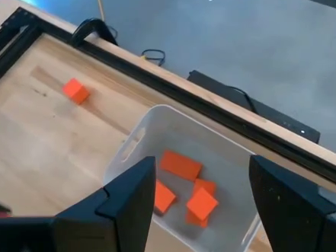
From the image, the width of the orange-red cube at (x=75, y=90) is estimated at 1.8 inches.
